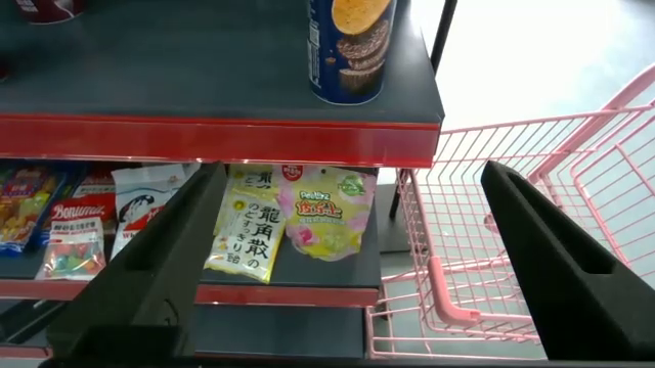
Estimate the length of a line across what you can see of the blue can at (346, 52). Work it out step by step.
Real size ≈ 5.9 cm
Endpoints: (308, 52), (386, 52)
Apparent size = 386 - 308 = 78 px
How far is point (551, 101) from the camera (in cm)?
190.1
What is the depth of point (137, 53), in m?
0.335
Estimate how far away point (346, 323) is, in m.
0.959
